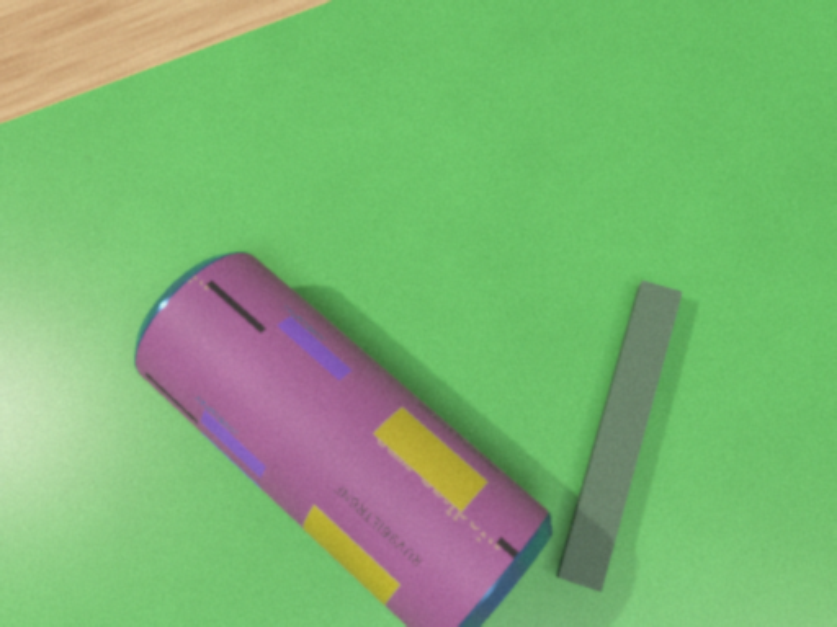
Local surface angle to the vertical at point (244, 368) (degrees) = 86
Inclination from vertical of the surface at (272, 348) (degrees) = 73
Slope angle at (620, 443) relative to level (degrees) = 0
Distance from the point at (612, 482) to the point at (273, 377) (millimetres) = 113
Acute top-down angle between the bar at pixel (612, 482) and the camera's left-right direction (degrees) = 72
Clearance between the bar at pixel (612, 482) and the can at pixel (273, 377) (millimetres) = 9
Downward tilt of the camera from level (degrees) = 75
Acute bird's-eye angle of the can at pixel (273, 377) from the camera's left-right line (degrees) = 41
